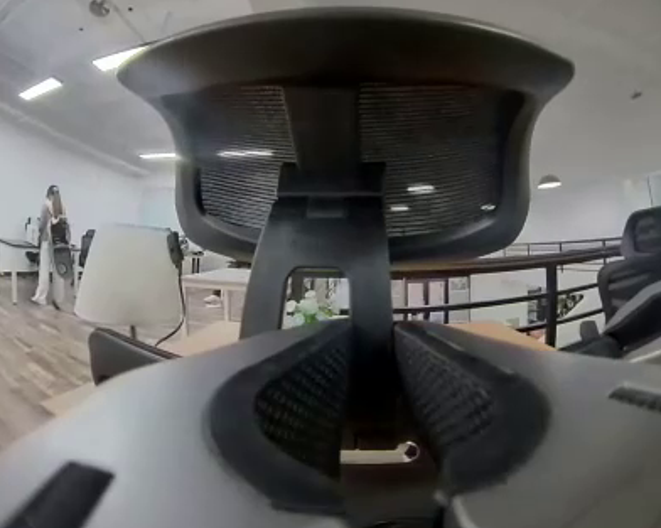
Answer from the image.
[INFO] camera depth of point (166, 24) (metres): 1.8
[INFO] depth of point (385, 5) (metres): 1.6
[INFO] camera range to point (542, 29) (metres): 1.4
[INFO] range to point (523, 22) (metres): 1.4
